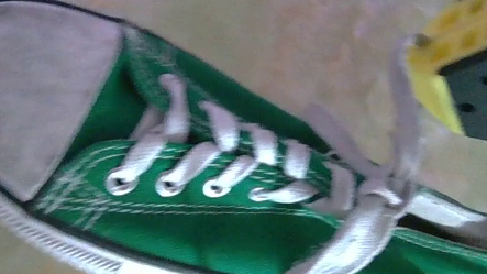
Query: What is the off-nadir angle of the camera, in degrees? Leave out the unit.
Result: 30
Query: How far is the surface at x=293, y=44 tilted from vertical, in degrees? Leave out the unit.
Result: 90
